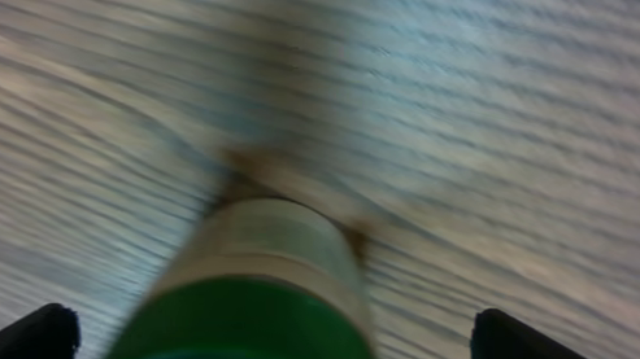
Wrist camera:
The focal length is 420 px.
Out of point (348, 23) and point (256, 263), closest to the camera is point (256, 263).
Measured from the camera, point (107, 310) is 15.8 cm away.
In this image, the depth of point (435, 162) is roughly 14.6 cm.
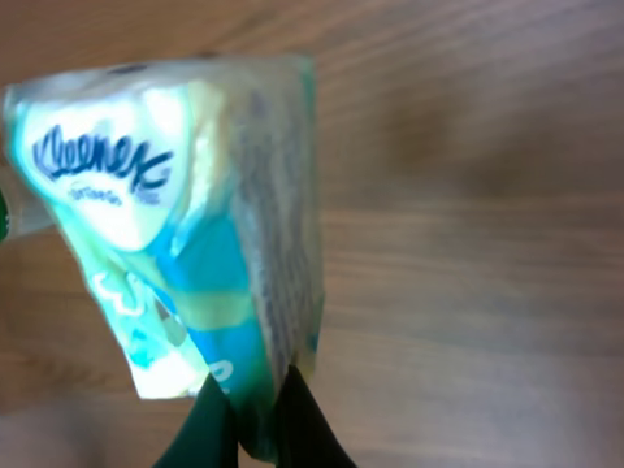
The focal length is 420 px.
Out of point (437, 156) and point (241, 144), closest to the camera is point (241, 144).
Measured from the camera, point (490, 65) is 21.0 cm away.
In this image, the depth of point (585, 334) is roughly 23.3 cm.
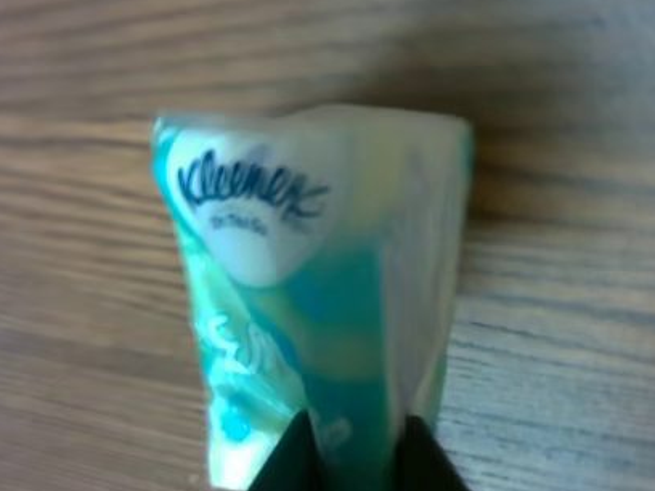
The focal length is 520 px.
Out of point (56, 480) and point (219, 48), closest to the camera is point (219, 48).
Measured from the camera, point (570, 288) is 12.2 cm away.
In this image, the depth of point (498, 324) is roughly 13.0 cm.
